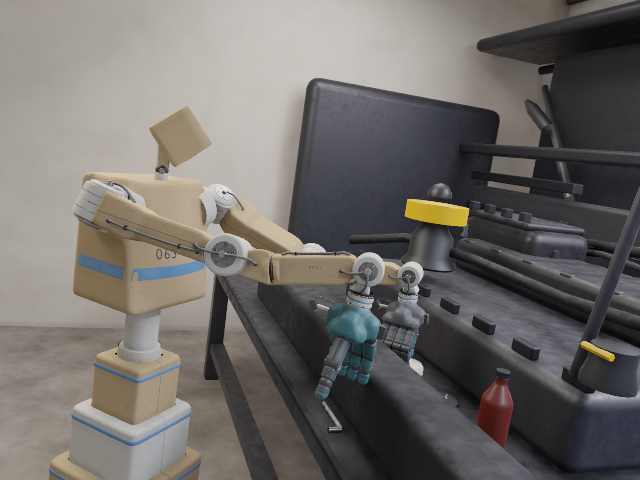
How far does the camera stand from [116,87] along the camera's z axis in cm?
375.7

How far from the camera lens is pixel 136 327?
160.1cm

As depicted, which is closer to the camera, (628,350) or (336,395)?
(628,350)

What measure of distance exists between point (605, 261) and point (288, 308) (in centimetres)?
177.7

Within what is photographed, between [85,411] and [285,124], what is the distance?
2.926 metres

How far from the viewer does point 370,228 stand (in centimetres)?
426.2

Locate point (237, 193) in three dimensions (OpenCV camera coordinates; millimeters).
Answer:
(-618, -349, 4153)

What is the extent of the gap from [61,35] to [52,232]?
130.3 centimetres

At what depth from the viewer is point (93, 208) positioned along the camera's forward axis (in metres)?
1.309

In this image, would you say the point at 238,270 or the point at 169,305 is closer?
the point at 238,270

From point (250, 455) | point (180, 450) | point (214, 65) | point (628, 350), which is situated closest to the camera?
point (628, 350)

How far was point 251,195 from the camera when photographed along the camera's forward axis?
13.742 feet

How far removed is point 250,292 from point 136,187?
1251 mm

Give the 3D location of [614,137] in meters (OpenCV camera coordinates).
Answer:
(1.911, -0.665, 3.595)

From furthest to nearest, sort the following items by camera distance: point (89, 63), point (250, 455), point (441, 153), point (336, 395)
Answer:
point (441, 153) > point (89, 63) > point (250, 455) > point (336, 395)

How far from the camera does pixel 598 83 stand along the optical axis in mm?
3757

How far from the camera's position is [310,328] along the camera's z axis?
180.7cm

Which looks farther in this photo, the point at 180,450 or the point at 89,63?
the point at 89,63

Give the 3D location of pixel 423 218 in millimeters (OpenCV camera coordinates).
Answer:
(419, -87, 2244)

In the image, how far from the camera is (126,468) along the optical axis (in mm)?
1547

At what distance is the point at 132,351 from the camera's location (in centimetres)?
160.3

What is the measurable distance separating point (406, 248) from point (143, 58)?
2377 mm

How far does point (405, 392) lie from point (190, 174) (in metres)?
3.075
